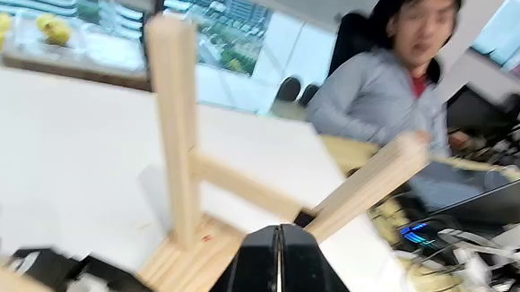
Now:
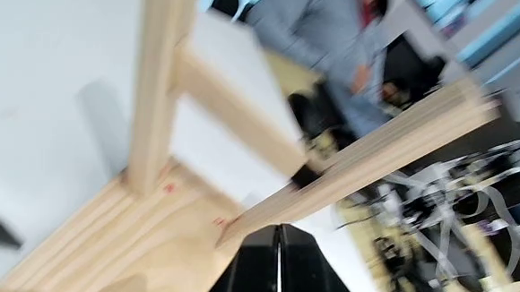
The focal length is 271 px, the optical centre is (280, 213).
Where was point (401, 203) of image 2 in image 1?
[487, 269]
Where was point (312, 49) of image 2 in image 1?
[368, 125]
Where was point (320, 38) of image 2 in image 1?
[375, 114]
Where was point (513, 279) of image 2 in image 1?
out of view
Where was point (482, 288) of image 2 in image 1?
out of view
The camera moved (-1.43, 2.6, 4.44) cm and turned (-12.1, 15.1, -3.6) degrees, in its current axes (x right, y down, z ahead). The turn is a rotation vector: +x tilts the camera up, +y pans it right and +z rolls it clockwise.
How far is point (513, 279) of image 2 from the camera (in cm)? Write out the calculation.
Match in image 1: out of view, so can't triangulate
Depth by eye ~ 90.4 cm
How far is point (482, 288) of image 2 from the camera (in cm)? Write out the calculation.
Match in image 1: out of view, so can't triangulate
Depth by eye ~ 69.5 cm
